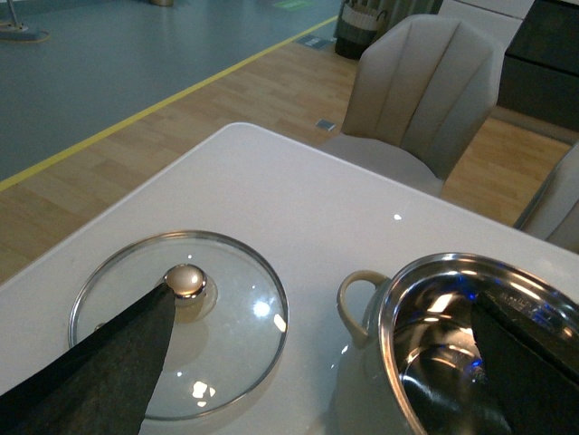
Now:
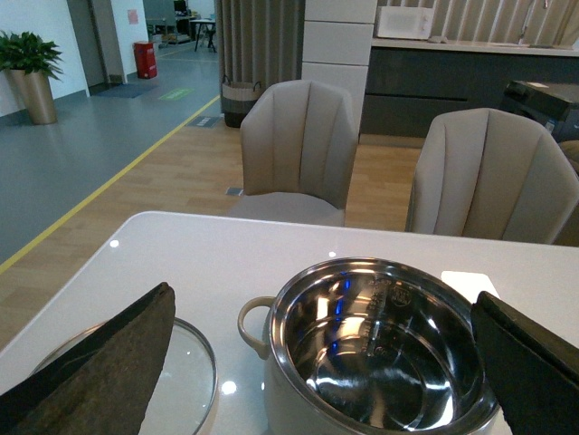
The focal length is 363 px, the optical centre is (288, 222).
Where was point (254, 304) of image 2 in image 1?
[359, 277]
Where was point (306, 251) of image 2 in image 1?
[408, 220]
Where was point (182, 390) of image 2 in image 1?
[245, 333]
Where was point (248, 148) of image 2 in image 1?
[362, 82]
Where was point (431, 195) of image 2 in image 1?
[565, 198]
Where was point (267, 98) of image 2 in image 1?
[402, 29]
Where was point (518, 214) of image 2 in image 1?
out of view
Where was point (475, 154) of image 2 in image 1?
out of view
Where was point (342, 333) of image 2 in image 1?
[445, 340]
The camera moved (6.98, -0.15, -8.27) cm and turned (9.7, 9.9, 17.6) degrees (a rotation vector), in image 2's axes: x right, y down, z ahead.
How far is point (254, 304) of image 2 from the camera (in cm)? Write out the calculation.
Same point in image 1: (359, 277)
Lens distortion: small
Corrected for the turn = (359, 277) rotated by (-9.7, -9.9, -17.6) degrees = (320, 324)
Parallax in x = 320 − 254 = 66 px
Pixels from centre = 320 − 288 = 32 px
Depth = (focal length × move right − pixels from centre × move ahead) / parallax = (363 × 6.98 − 32 × (-8.27)) / 66 = (2533.74 − (-264.64)) / 66 = 2798.38 / 66 = 42.4 cm
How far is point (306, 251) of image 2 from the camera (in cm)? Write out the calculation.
Same point in image 1: (408, 220)
Lens distortion: small
Corrected for the turn = (408, 220) rotated by (-9.7, -9.9, -17.6) degrees = (346, 254)
Parallax in x = 346 − 306 = 40 px
Pixels from centre = 346 − 288 = 58 px
Depth = (focal length × move right − pixels from centre × move ahead) / parallax = (363 × 6.98 − 58 × (-8.27)) / 40 = (2533.74 − (-479.66)) / 40 = 3013.4 / 40 = 75.3 cm
